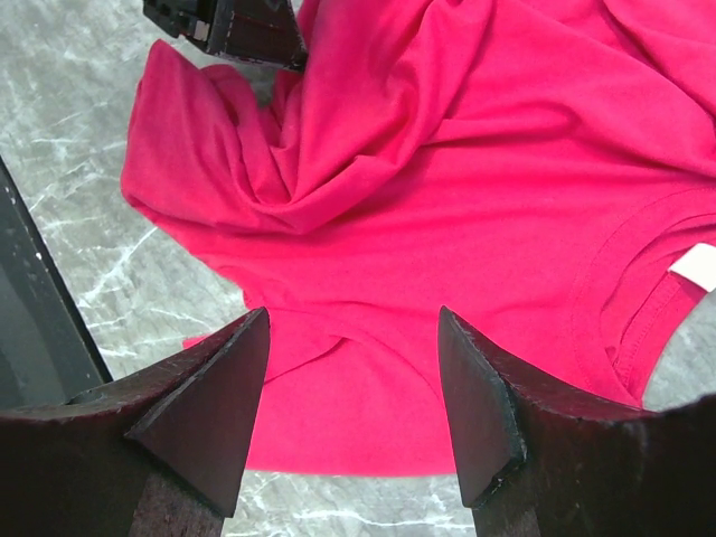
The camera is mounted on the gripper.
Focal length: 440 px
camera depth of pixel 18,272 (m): 0.35
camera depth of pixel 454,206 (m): 0.31
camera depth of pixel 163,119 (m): 0.32
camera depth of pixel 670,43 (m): 0.28
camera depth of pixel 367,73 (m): 0.32
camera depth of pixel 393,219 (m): 0.31
